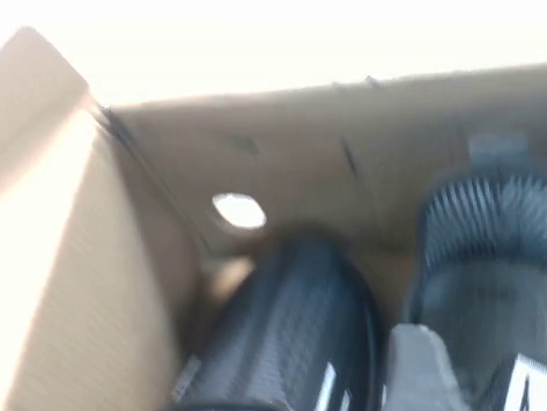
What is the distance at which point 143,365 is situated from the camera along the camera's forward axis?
1.112 ft

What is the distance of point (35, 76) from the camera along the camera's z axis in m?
0.32

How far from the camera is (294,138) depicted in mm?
300

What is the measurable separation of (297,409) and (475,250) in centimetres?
9.7

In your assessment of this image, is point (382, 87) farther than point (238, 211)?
No

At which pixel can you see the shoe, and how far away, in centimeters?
[270,372], 30.0 centimeters

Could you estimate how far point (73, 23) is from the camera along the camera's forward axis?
59.4cm

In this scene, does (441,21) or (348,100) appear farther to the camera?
(441,21)

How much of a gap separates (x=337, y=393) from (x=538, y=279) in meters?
0.10

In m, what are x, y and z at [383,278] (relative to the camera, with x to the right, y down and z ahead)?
(0.058, 0.038, 0.364)

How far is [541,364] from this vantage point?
0.22 meters

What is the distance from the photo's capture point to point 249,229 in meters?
0.37

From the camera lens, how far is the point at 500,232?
263 mm

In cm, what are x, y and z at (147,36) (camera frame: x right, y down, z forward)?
(-9.7, -13.0, 55.7)

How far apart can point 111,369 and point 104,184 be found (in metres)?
0.08

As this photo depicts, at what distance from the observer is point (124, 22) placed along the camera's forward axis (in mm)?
576

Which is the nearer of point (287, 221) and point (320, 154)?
point (320, 154)

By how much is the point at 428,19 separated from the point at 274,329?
0.27 m
